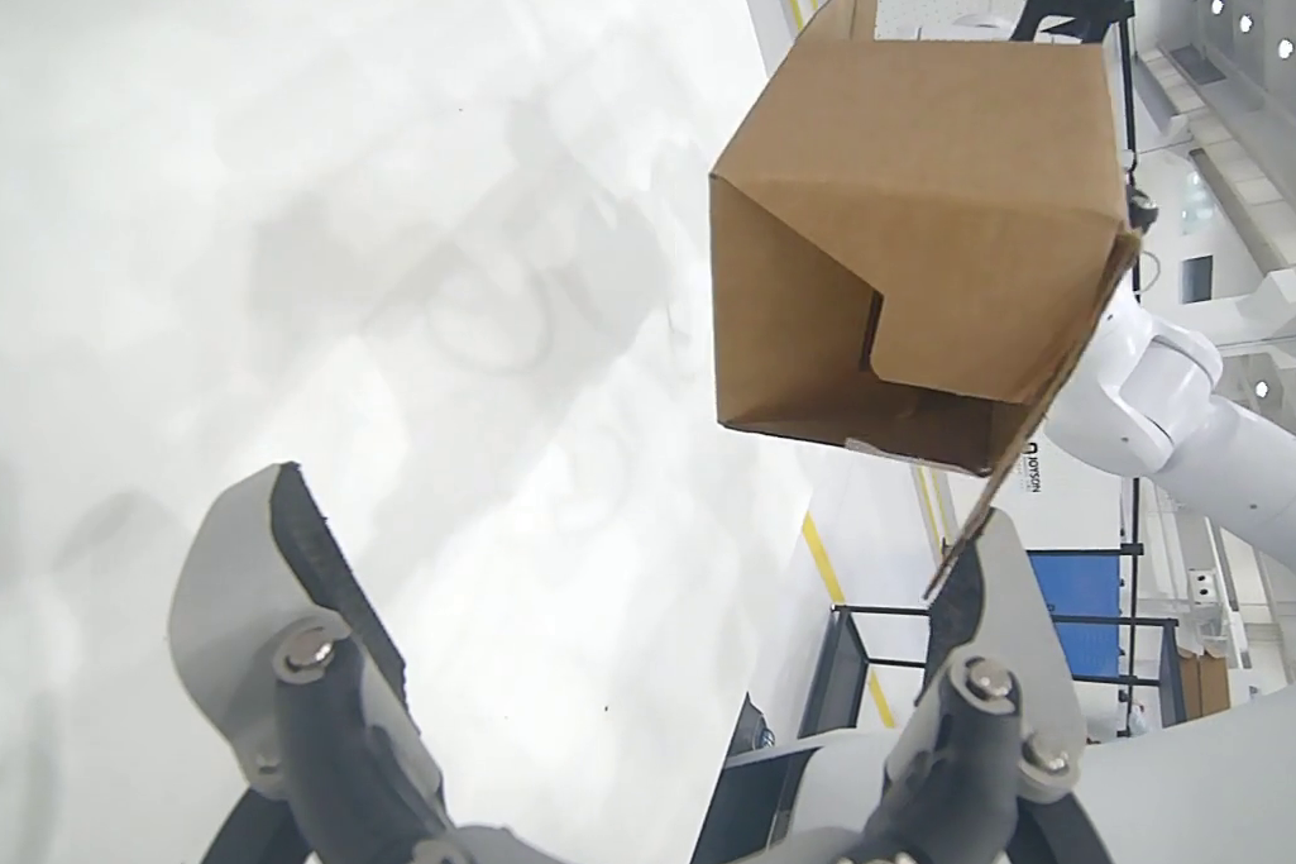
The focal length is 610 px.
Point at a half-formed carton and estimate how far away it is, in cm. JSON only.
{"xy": [910, 235], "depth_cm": 11.7}
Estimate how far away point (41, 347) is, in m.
0.151
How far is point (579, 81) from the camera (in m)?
0.355
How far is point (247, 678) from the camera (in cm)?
7.3
